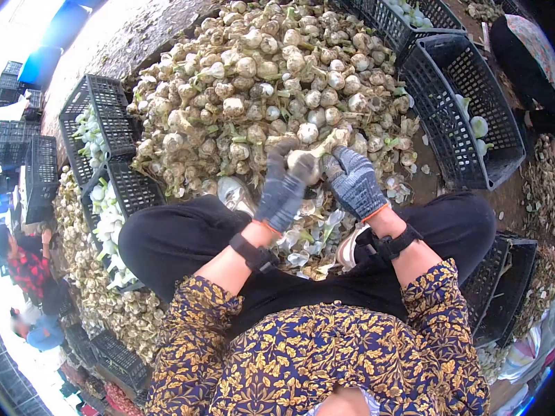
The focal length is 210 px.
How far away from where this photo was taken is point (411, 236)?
256 mm

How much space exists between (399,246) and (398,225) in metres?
0.030

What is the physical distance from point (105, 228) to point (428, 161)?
1.159m

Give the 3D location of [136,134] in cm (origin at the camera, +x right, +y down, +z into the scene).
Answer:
(-60.4, -31.9, 73.4)

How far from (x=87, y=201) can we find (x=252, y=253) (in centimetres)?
79.4

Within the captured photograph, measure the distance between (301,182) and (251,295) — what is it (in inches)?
8.93

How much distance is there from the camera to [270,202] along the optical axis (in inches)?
11.72

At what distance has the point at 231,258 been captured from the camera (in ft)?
0.950

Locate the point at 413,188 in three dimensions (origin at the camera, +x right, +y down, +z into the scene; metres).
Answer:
(0.459, -0.065, 0.613)

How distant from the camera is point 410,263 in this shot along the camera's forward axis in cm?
25.4

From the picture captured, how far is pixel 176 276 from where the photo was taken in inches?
11.29

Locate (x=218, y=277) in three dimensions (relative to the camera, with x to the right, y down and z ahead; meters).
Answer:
(-0.082, 0.099, 0.281)

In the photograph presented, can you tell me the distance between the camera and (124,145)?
644mm

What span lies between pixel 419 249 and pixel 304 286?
0.747ft

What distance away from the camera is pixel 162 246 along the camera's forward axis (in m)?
0.273

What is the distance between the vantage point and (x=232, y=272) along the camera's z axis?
0.291 m

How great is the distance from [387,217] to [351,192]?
0.208ft

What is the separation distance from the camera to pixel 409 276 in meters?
0.257
